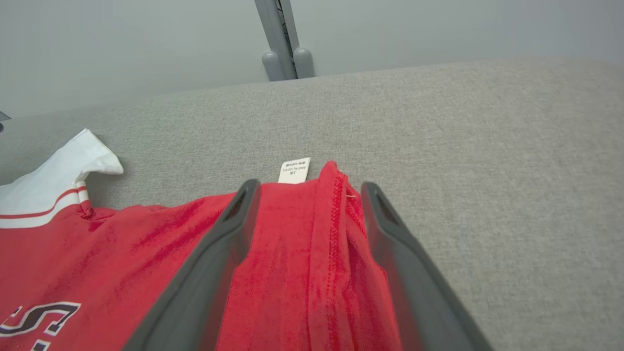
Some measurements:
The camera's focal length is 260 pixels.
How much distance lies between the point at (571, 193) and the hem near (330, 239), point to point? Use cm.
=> 16.8 centimeters
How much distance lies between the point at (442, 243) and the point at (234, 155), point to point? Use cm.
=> 17.9 centimeters
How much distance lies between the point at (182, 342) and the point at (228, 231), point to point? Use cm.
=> 3.3 centimeters
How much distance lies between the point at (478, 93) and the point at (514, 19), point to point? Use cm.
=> 35.4 centimeters
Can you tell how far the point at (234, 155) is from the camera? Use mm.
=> 231 millimeters
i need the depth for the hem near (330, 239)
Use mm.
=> 163 millimeters
